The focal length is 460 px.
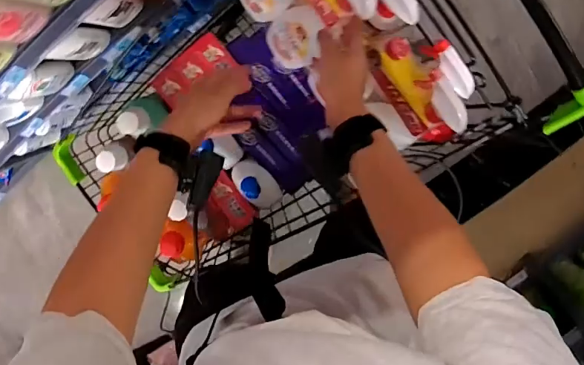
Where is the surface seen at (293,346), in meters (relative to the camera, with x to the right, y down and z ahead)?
(0.003, 0.138, 0.367)

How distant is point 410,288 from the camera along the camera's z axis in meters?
0.436

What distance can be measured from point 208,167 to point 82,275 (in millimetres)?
211

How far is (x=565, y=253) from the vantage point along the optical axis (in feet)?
4.898

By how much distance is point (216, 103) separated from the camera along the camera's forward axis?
0.520 meters

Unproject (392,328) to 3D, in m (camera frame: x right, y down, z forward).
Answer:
(0.120, 0.174, 0.515)

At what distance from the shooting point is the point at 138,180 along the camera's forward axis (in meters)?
0.438

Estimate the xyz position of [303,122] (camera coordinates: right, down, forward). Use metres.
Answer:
(0.023, -0.116, 0.884)

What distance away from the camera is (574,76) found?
1.595 ft

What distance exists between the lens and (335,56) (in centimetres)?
52.3

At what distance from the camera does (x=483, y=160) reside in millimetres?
1594

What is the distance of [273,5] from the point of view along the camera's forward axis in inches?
27.77

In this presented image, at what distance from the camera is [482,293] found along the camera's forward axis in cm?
37.0
